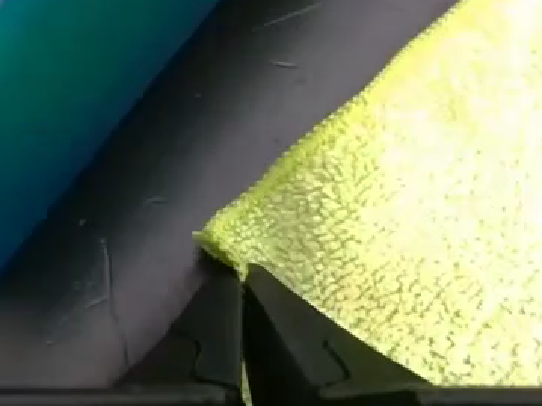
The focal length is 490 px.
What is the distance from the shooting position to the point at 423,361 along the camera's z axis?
0.11m

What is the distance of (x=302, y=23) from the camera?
136mm

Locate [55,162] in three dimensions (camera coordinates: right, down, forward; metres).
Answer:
(-0.045, -0.009, 0.097)

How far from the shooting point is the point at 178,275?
0.358 feet

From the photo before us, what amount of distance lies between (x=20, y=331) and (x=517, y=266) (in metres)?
0.11

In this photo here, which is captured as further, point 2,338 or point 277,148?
point 277,148

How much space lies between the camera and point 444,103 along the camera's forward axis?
13.1 centimetres

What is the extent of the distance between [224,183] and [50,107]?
4.6cm

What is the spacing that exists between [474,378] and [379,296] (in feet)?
0.09

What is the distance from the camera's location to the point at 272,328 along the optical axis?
0.08 m

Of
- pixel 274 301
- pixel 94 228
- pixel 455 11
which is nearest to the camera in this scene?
pixel 274 301

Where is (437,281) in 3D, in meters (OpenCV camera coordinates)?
(0.037, 0.018, 0.119)

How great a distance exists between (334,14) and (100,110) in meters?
0.07

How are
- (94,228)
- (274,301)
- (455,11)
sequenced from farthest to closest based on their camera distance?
1. (455,11)
2. (94,228)
3. (274,301)

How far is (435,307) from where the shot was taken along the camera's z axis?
11.7cm

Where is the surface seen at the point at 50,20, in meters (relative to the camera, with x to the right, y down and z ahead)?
(-0.033, -0.027, 0.069)

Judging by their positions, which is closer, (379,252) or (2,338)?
(2,338)

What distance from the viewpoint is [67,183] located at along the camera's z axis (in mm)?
109

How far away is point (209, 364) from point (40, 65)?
0.05 m

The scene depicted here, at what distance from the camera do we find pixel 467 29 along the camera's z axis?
138mm

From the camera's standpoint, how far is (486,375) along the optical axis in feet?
0.38

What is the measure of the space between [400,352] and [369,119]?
0.181 feet
